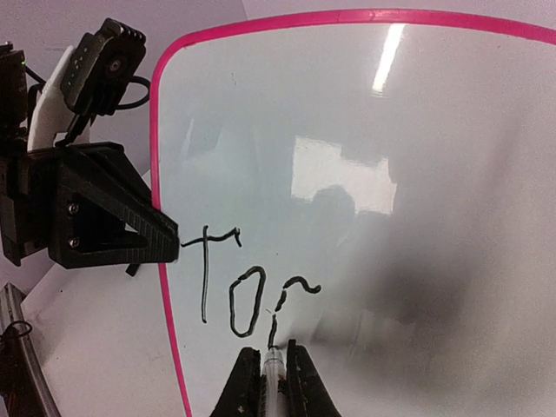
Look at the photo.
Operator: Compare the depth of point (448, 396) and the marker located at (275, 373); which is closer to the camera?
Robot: marker located at (275, 373)
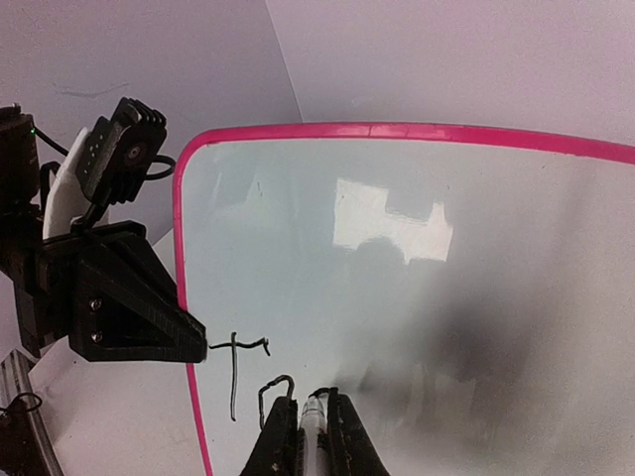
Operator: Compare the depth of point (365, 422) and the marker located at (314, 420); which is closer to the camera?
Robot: marker located at (314, 420)
